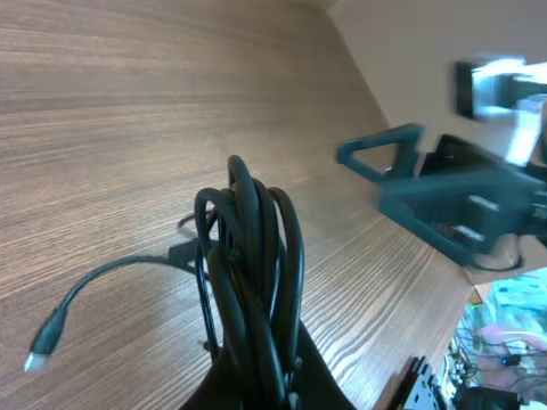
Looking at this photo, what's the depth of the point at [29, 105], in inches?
13.5 inches

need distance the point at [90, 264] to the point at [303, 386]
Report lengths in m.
0.310 meters

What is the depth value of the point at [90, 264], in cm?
32.5 centimeters

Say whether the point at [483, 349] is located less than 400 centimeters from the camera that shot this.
yes

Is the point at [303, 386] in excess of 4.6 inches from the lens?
no

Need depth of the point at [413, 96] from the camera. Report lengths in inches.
35.1 inches

